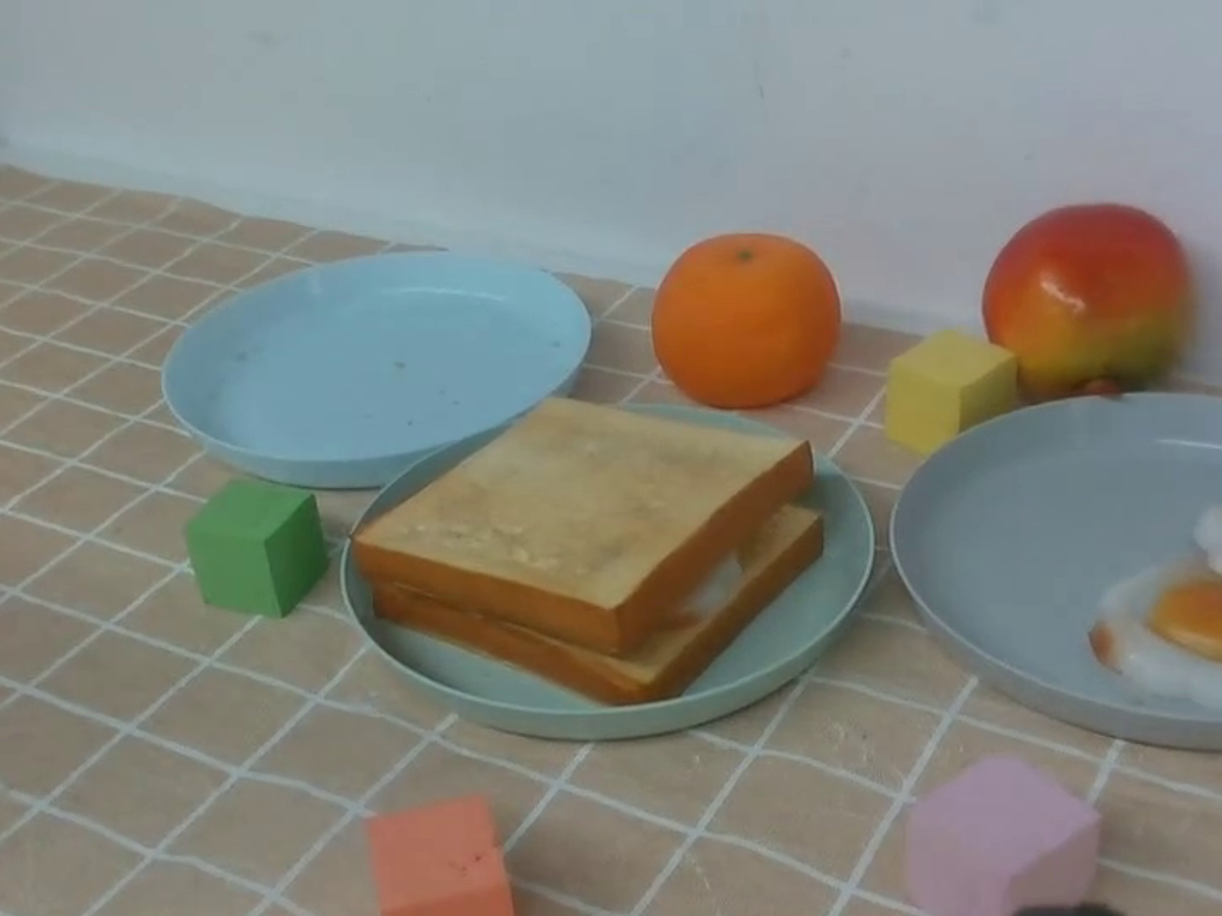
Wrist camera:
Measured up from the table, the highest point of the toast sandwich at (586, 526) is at 5 cm.
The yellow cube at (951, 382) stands 3 cm high.
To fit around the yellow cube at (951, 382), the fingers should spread 5 cm.
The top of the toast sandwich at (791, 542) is 2 cm above the table.
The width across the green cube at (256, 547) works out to 5 cm.
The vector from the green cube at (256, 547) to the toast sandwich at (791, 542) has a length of 19 cm.
